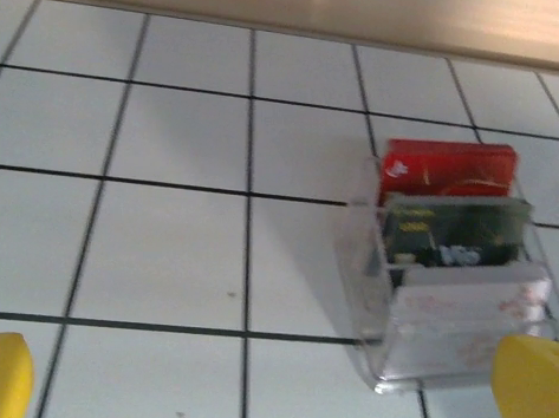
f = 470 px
Operator: How much is the width of the red card?
Robot: Around 3.2 cm, I'd say.
Operator: Find the depth of the card holder.
Robot: 24.4 cm or so.
Operator: distance from the card holder at x=430, y=326 to the red card at x=417, y=167?
Robot: approx 8.8 cm
